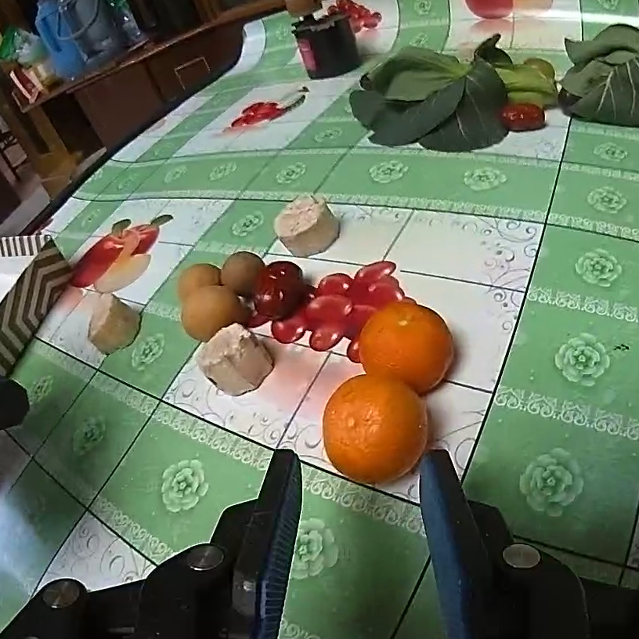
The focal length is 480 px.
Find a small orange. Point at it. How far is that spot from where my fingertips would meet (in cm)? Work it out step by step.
Where the fingertips would meet: at (355, 477), depth ≈ 12.9 cm
Small orange: at (372, 417), depth ≈ 13.6 cm
Ahead = object depth - fingertip depth = 13.6 - 12.9 = 0.7 cm
Right of the fingertips ≈ 0.5 cm
Down from the fingertips ≈ -1.6 cm
Distance = √(ahead² + right² + down²) = √(0.7² + 0.5² + (-1.6)²) = 1.8 cm
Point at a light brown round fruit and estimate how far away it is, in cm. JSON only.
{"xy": [211, 308], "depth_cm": 20.4}
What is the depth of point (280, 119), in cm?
37.5
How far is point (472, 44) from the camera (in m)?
0.388
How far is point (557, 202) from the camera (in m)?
0.217
